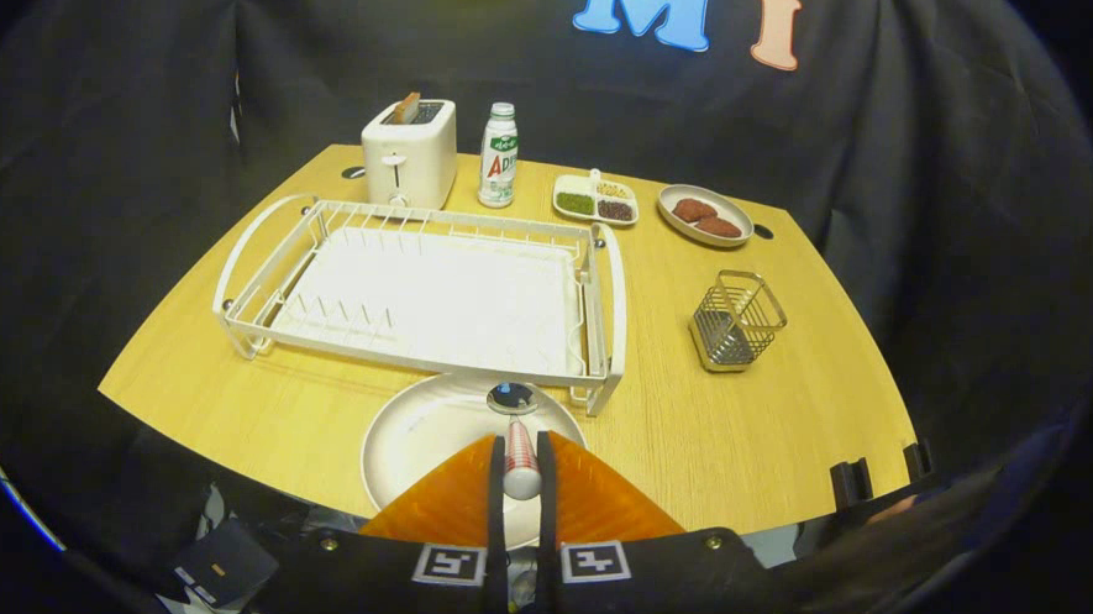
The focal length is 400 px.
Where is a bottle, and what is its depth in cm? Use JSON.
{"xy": [498, 157], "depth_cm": 59.6}
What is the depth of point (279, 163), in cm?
94.5
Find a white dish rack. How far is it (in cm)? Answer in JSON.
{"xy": [431, 290], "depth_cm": 49.5}
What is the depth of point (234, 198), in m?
0.891
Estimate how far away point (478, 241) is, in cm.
58.3
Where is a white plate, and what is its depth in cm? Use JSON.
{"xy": [419, 434], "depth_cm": 32.9}
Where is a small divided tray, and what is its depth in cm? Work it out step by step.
Pixel: (594, 201)
Edges: (552, 188), (638, 205)
Size in the image = sqrt((638 - 552)^2 + (205 - 188)^2) = 88 px
Real size ≈ 16.6 cm
Distance = focal length * real size / size in the image = 400 * 16.6 / 88 = 75.5 cm
